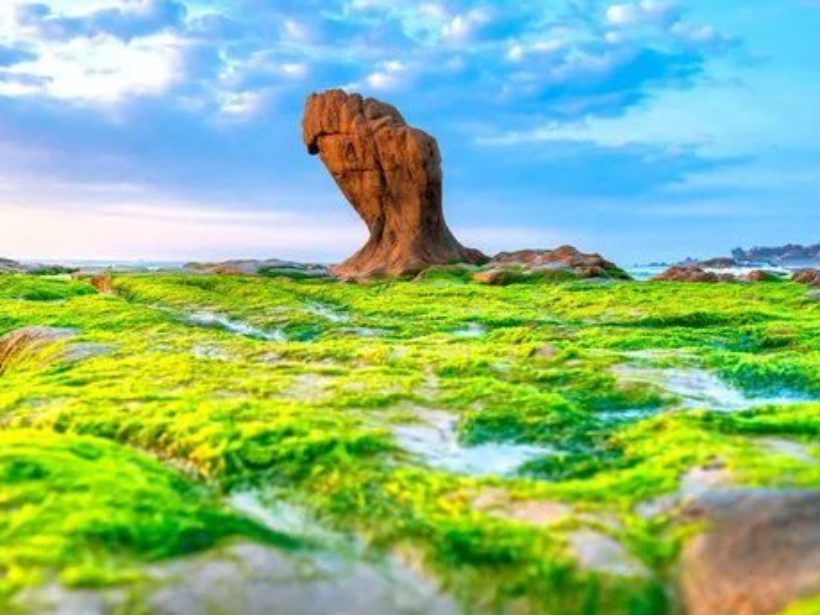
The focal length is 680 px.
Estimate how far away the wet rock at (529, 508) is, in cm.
263.9
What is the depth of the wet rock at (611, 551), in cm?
227.7
